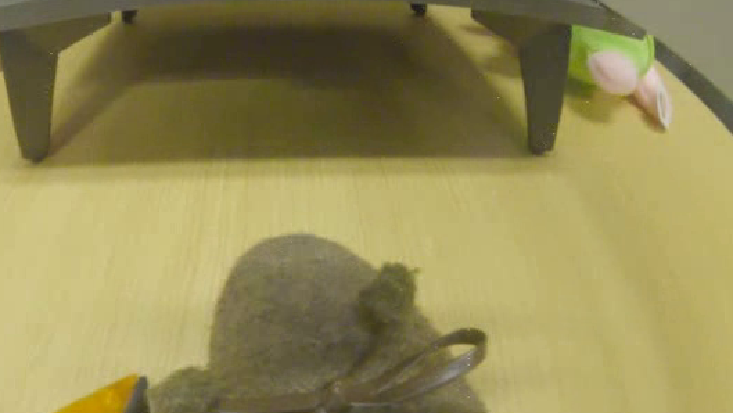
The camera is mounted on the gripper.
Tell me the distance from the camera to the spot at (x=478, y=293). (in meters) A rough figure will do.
0.22 m
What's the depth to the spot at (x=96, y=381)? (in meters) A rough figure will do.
0.14 m
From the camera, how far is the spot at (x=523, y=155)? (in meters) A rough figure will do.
0.31 m
